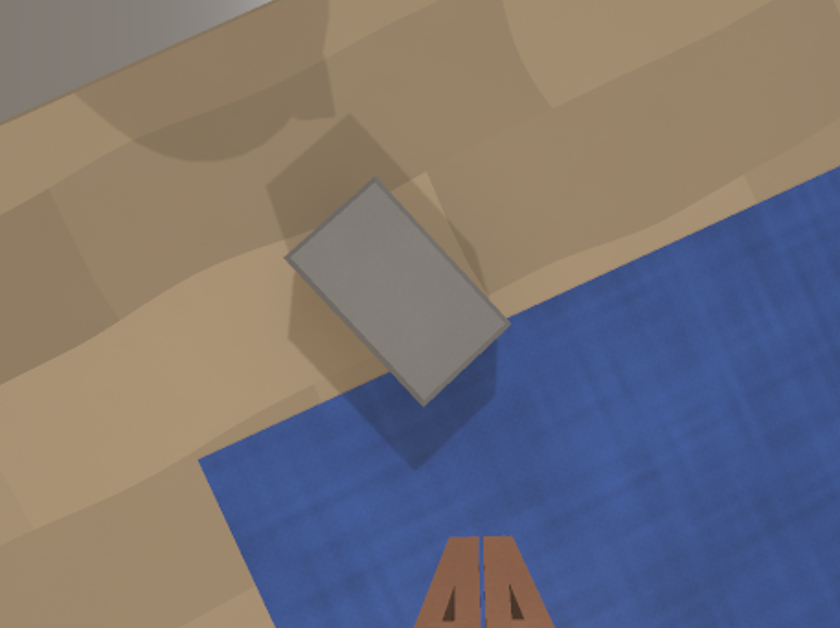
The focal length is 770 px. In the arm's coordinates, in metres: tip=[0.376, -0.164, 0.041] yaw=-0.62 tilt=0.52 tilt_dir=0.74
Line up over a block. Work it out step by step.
Block: at (397, 291)
Where the gripper would land: (434, 460)
Gap right in the picture: about -0.010 m
Gap up in the picture: about 0.049 m
Picture right, in the arm's axes = (cos(yaw), sin(yaw)) = (cos(-0.62), sin(-0.62)) = (0.814, -0.581)
Picture up, in the arm's axes = (-sin(yaw), cos(yaw)) = (0.581, 0.814)
Move = gap right * picture right + gap up * picture up = -0.010 * (0.814, -0.581) + 0.049 * (0.581, 0.814) = (0.020, 0.046) m
Target = tip + move = (0.376, -0.164) + (0.020, 0.046) = (0.396, -0.118) m
Length of the move = sqrt(0.020^2 + 0.046^2) = 0.050 m
Lined up to begin with (within 0.02 m)? 0.050 >= 0.02, so no
